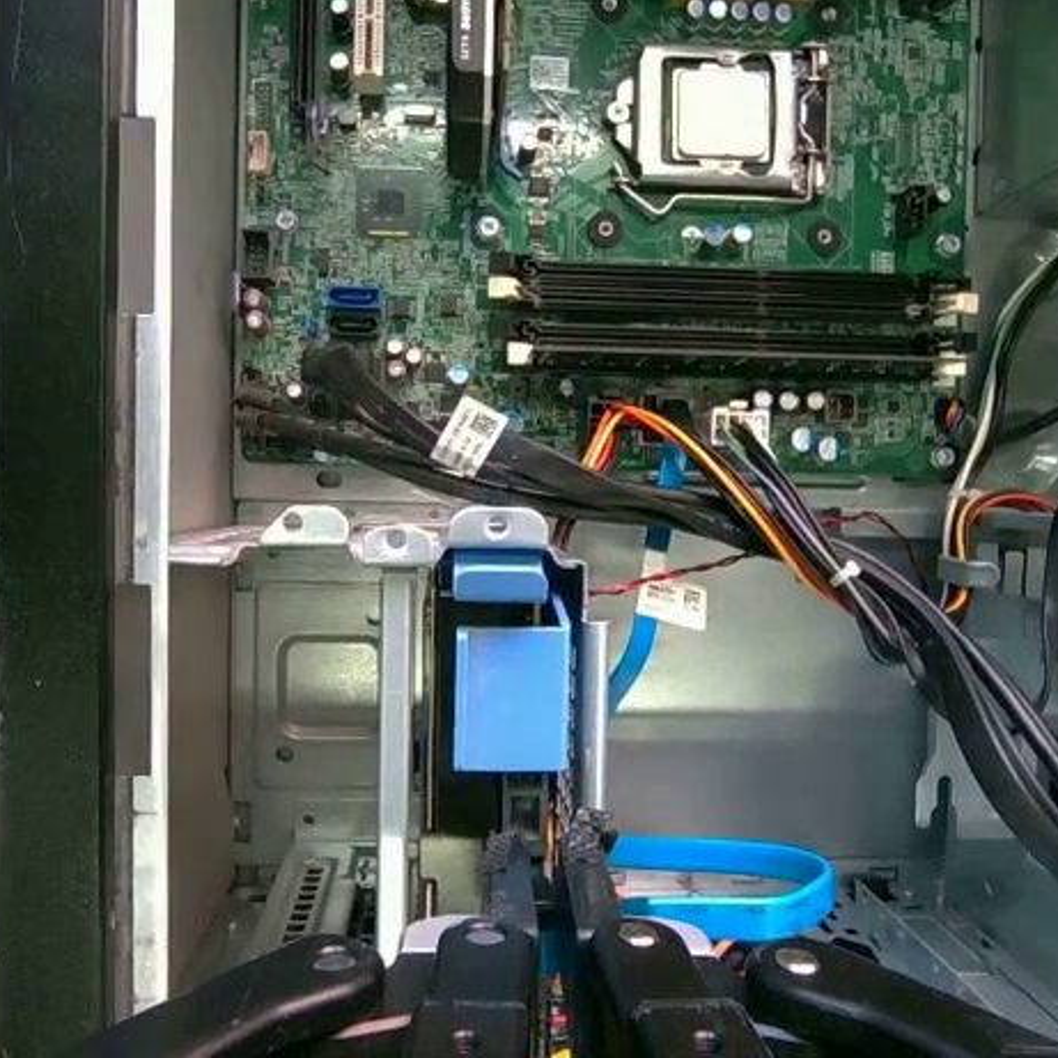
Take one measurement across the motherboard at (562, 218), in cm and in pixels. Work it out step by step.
Actual span ≈ 24.4 cm
Edge pixels: (242, 218), (965, 218)
Span in pixels = 965 − 242 = 723 px
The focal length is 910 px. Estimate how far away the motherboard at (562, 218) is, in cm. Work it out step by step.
Depth = focal length × actual span ÷ span in pixels = 910 × 24.4 ÷ 723 = 30.7 cm
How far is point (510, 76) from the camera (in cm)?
30.0
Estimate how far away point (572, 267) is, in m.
0.293
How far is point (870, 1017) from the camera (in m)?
0.095
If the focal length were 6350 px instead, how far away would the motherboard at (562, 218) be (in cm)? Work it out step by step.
Depth = focal length × actual span ÷ span in pixels = 6350 × 24.4 ÷ 723 = 214.3 cm
